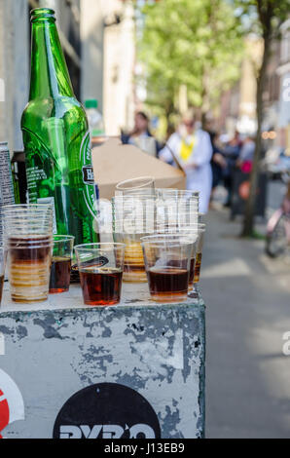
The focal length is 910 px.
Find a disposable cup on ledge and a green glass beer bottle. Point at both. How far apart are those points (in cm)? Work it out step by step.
Disposable cup on ledge: at (167, 266), depth ≈ 92.5 cm
Green glass beer bottle: at (56, 136), depth ≈ 96.7 cm
Gap across the image ≈ 17.9 cm
Depth gap = 96.7 - 92.5 = 4.2 cm
Total distance = √(gap across the image² + depth gap²) = √(17.9² + 4.2²) = 18.4 cm
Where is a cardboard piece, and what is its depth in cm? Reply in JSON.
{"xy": [130, 167], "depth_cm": 116.9}
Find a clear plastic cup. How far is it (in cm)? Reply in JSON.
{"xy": [198, 259], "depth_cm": 100.9}
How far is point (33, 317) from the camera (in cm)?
89.9
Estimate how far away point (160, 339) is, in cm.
91.3
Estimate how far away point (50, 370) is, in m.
0.907
